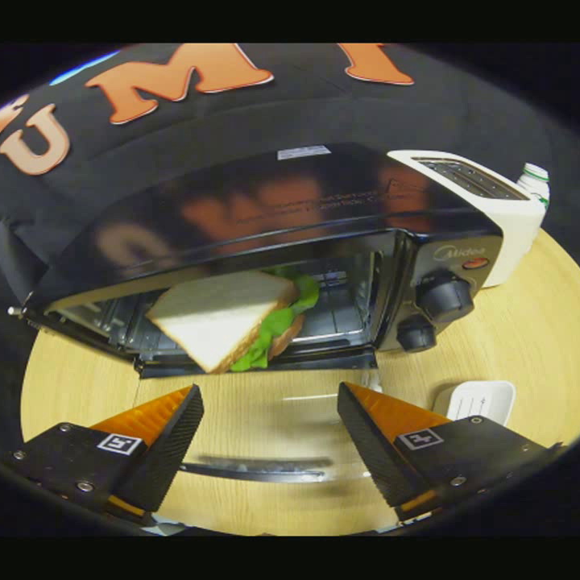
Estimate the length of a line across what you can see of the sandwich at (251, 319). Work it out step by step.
Real span ≈ 13.5 cm
Opposite edges: (164, 332), (304, 312)
Span in pixels = √((304 − 164)² + (332 − 312)²) = 141 px
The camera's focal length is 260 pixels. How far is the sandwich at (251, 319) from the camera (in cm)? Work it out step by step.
Depth = focal length × real span ÷ span in pixels = 260 × 13.5 ÷ 141 = 24.9 cm
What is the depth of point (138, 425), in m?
0.096
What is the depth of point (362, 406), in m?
0.116
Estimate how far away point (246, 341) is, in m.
0.215
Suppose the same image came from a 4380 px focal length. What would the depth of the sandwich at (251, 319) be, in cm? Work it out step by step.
Depth = focal length × real span ÷ span in pixels = 4380 × 13.5 ÷ 141 = 419.4 cm
